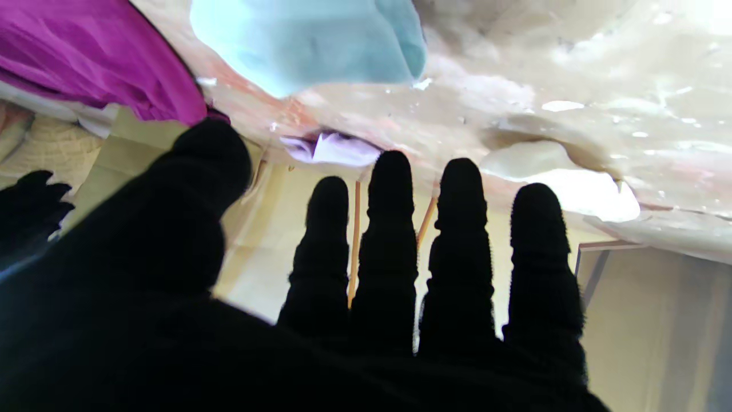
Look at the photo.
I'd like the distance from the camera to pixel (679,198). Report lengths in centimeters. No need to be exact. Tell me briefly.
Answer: 23 cm or so.
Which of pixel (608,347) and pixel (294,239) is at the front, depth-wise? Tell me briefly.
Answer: pixel (608,347)
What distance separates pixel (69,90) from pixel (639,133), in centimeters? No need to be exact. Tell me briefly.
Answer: Best guess: 53 cm.
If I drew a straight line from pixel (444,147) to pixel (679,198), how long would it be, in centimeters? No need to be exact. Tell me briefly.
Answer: Estimated: 18 cm.
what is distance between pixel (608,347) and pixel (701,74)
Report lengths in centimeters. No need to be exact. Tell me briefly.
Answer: approx 46 cm
